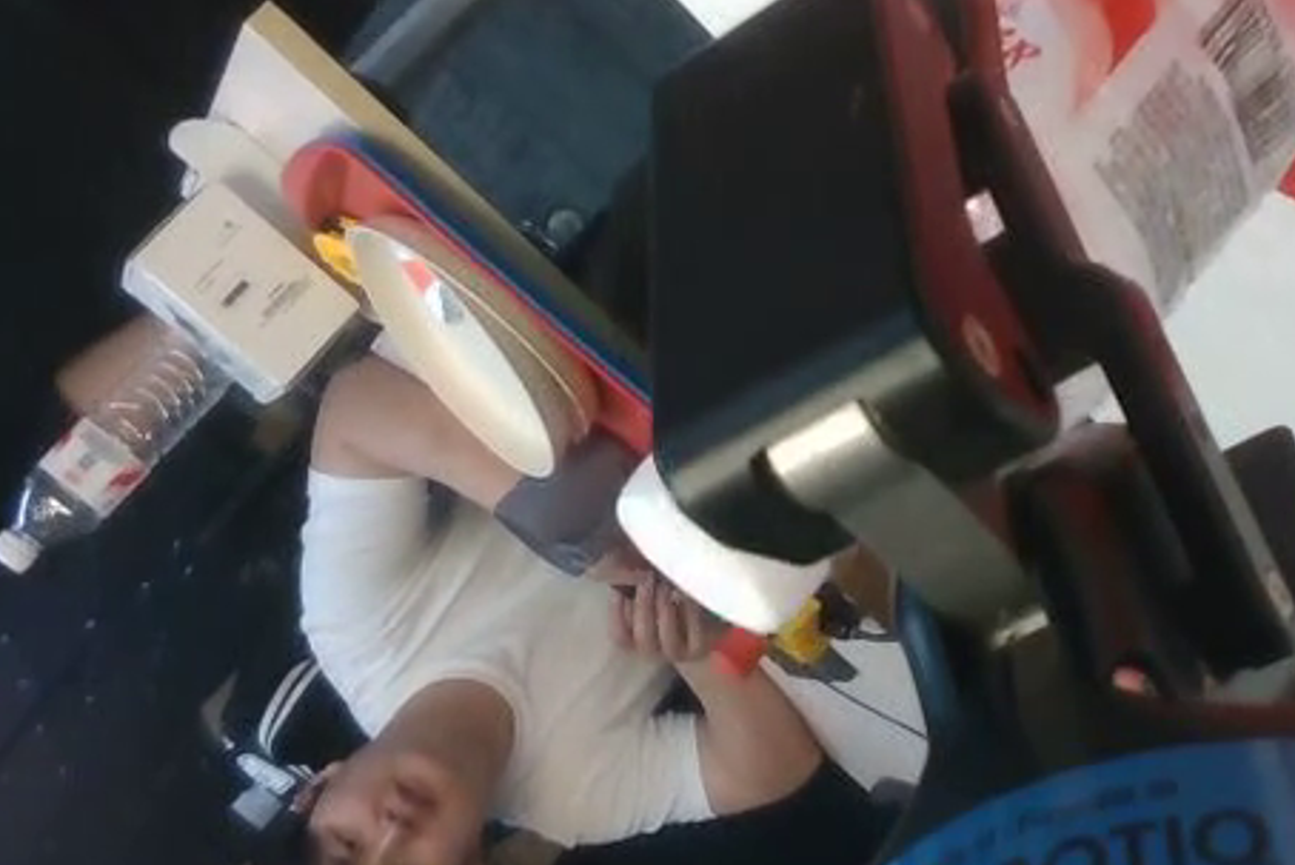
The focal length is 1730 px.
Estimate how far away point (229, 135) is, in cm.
137.3
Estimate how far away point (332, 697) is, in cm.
207.5
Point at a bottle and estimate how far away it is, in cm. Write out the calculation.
Pixel: (104, 458)
Edge pixels: (0, 561), (204, 357)
Size in pixels = √((204 − 0)² + (561 − 357)²) = 288 px
Real size ≈ 22.2 cm
Depth = focal length × real size ÷ size in pixels = 1730 × 22.2 ÷ 288 = 133.4 cm
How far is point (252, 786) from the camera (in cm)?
336.8
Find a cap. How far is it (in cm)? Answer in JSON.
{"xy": [15, 552], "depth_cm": 135.6}
